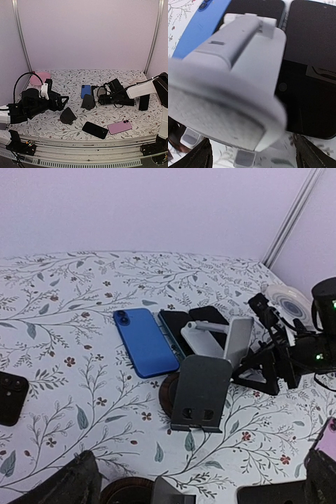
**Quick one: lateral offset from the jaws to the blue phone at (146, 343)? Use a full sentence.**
The lateral move that lines the hand up with the blue phone at (146, 343) is 0.090 metres left.

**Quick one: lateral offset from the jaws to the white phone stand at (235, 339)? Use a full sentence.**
The lateral move that lines the hand up with the white phone stand at (235, 339) is 0.050 metres right.

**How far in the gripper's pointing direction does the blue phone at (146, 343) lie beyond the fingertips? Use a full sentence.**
To be level with the blue phone at (146, 343), the gripper must still advance 0.294 metres.

